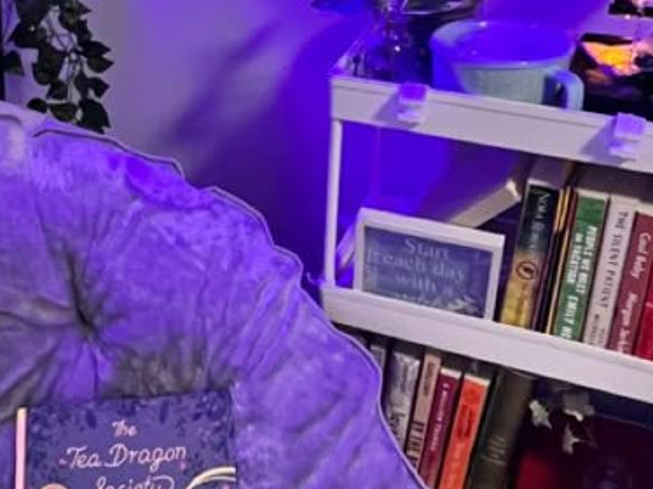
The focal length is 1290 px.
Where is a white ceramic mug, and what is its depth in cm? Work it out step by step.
Pixel: (507, 61)
Opposite edges: (430, 46), (580, 81)
Apparent size = √((580 − 430)² + (81 − 46)²) = 154 px
Physical size ≈ 13.4 cm
Depth = focal length × physical size ÷ apparent size = 1290 × 13.4 ÷ 154 = 112.2 cm
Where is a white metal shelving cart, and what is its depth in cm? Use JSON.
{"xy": [542, 348], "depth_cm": 117.4}
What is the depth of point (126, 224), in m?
1.051
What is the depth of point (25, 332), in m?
1.057
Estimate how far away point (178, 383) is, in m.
1.067
